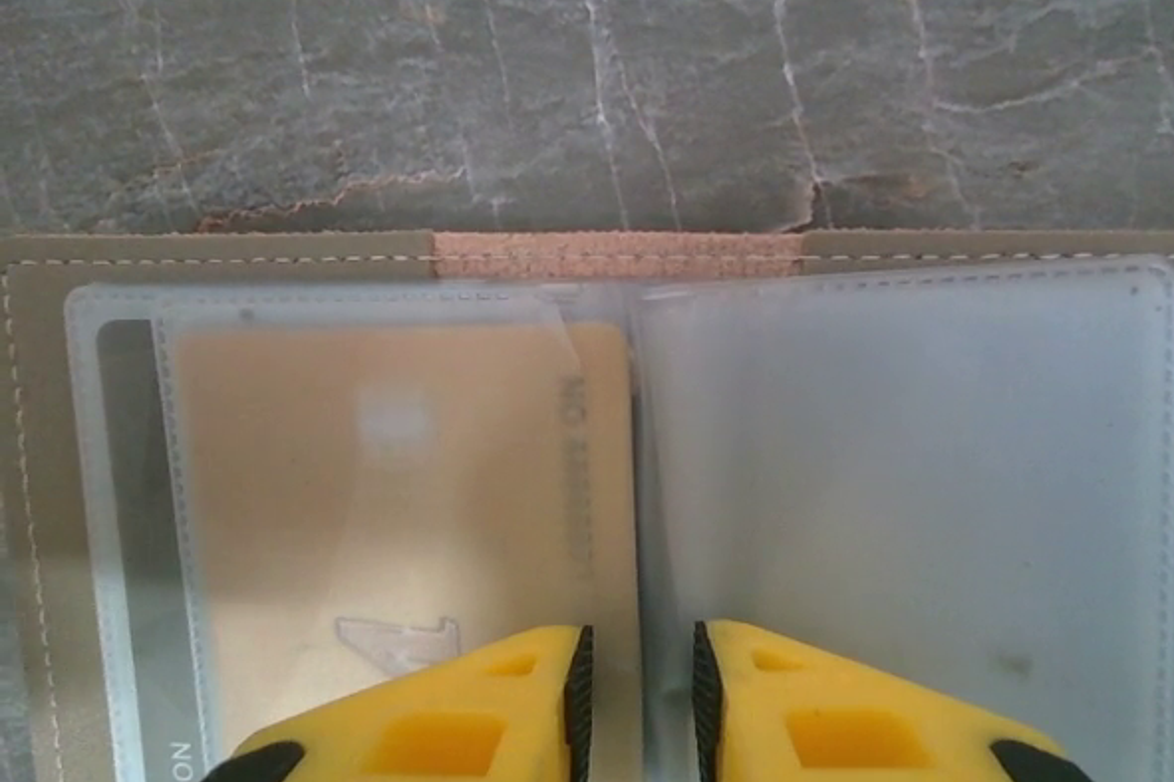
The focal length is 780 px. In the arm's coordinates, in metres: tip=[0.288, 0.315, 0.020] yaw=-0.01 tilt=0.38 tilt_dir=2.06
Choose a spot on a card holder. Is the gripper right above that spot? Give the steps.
Card holder: at (914, 491)
Going straight down, the gripper lands at: (646, 656)
Error right in the image ≈ 0.030 m
Error up in the image ≈ 0.023 m
Image right, in the arm's axes = (cos(yaw), sin(yaw)) = (cos(-0.01), sin(-0.01)) = (1.000, -0.010)
Image up, in the arm's axes = (-sin(yaw), cos(yaw)) = (0.010, 1.000)
Move = error right × image right + error up × image up = 0.030 × (1.000, -0.010) + 0.023 × (0.010, 1.000) = (0.030, 0.023) m
Target = tip + move = (0.288, 0.315) + (0.030, 0.023) = (0.318, 0.338) m
Distance to move = √(0.030² + 0.023²) = 0.038 m
Lined up (within 0.02 m)? 0.038 ≥ 0.02, so no
